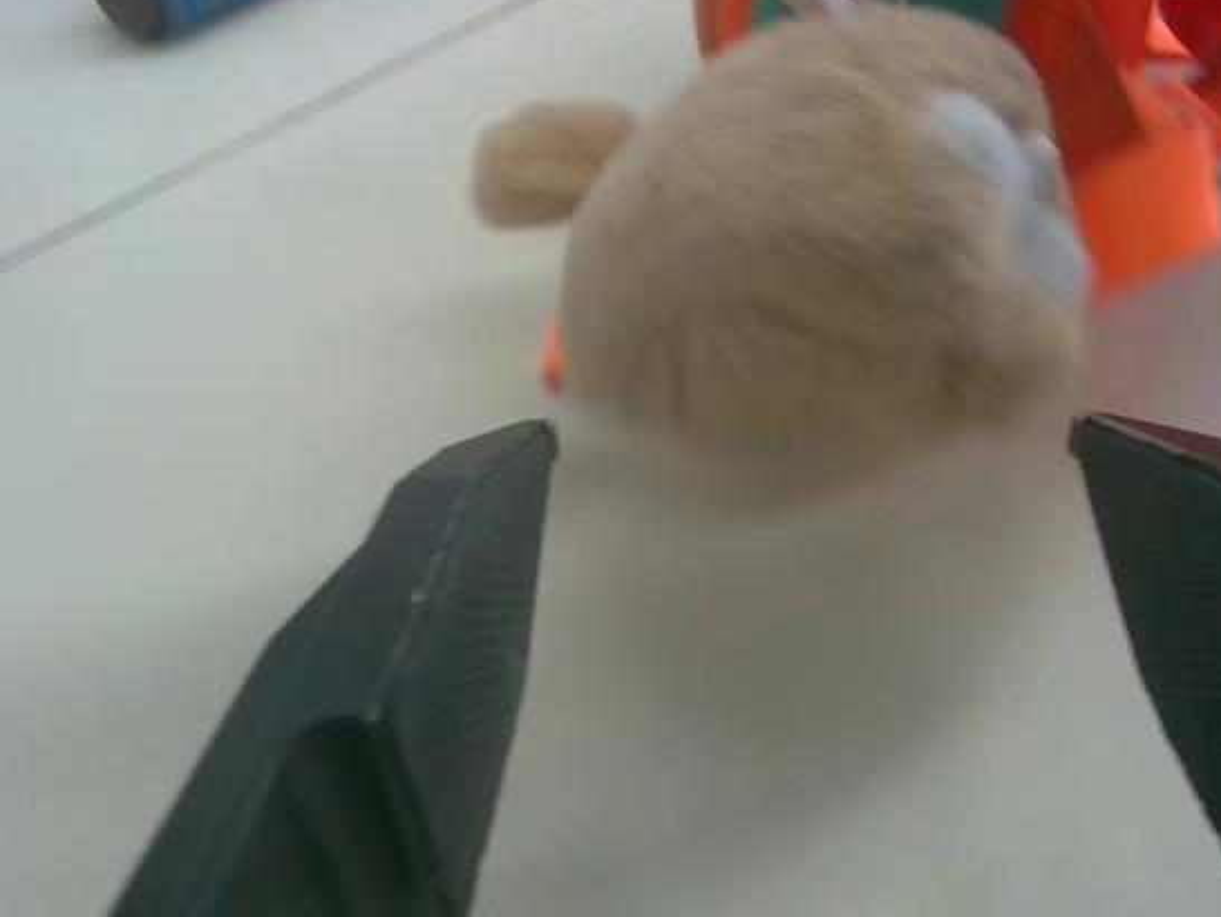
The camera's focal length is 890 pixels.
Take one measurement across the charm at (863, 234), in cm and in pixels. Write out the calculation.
Physical size ≈ 7.0 cm
Endpoints: (560, 334), (1058, 171)
Size in pixels = √((1058 - 560)² + (334 - 171)²) = 524 px
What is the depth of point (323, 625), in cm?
6.2
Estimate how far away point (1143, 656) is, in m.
0.088
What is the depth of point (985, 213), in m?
0.105
